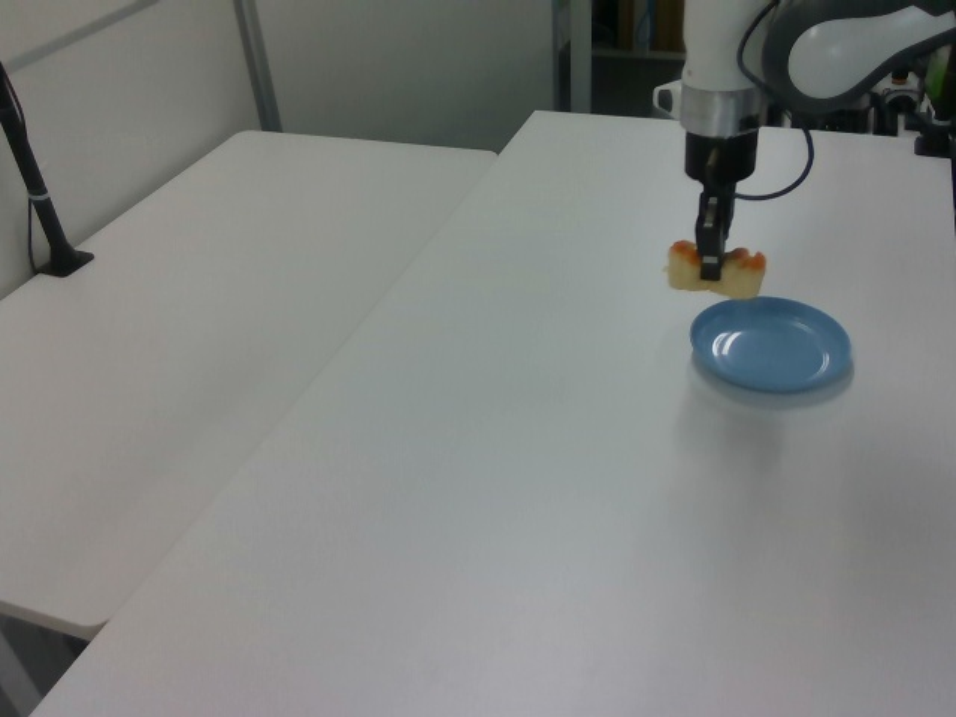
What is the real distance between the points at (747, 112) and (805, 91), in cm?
11.7
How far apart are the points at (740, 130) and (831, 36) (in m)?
0.162
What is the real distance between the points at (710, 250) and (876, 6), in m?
0.312
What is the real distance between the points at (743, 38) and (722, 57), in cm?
2.6
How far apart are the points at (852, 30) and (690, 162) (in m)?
0.232
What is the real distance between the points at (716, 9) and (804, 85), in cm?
12.7
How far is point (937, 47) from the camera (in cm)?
76.4
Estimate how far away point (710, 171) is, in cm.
95.5
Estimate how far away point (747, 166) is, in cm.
95.4
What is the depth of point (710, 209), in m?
0.972
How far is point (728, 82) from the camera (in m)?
0.892
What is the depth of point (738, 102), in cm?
90.1
